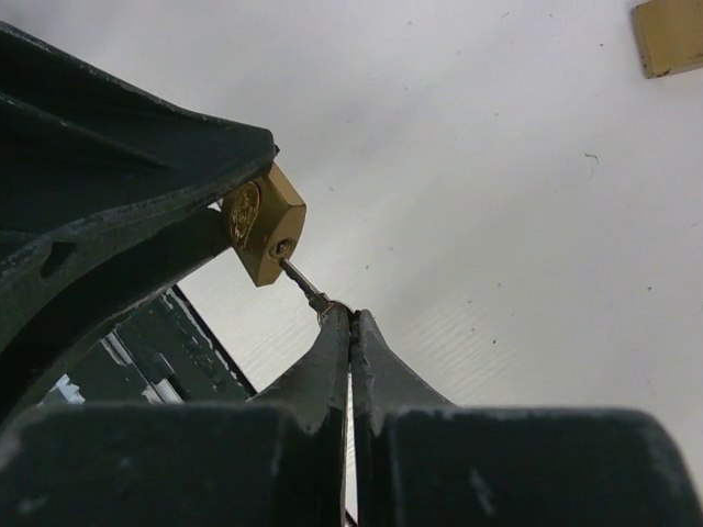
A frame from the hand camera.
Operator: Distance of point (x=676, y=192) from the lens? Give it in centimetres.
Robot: Point (x=676, y=192) has a depth from the camera of 33.5 cm.
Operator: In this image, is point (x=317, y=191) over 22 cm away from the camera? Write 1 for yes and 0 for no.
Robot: 1
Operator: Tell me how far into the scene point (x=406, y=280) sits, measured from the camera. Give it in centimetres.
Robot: The estimated depth of point (x=406, y=280) from the camera is 35.7 cm.
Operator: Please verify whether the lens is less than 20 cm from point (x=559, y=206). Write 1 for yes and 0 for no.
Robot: 0
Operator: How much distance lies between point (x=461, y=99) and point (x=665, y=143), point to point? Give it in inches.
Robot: Point (x=665, y=143) lies at a distance from point (x=461, y=99) of about 5.8 in.
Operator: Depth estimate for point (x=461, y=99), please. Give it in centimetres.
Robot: The distance between the lens and point (x=461, y=99) is 35.3 cm.
